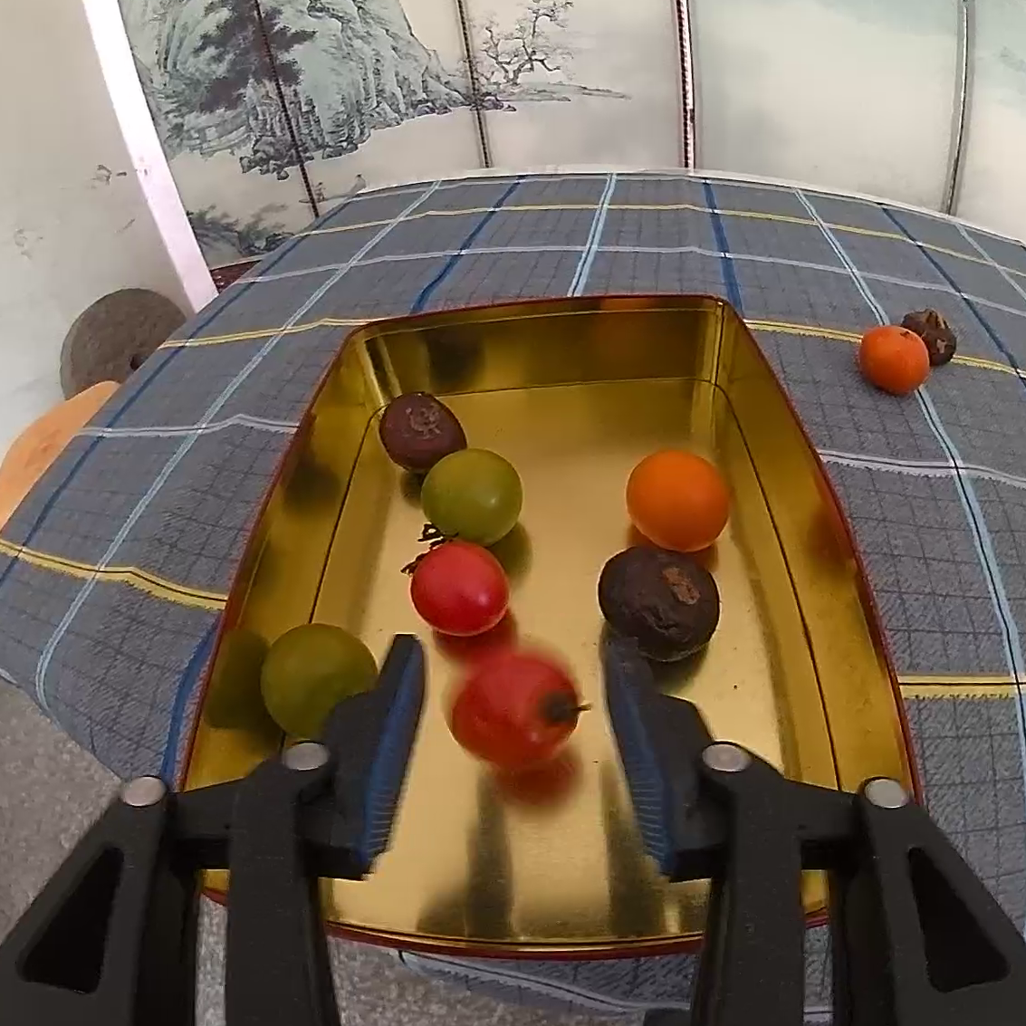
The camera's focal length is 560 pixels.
how wide the red fruit located at (461,589) is? I need it in mm.
Approximately 31 mm.
The dark passion fruit located at (656,597) and the gold tin tray located at (577,388): which one is nearer to the camera?
The dark passion fruit.
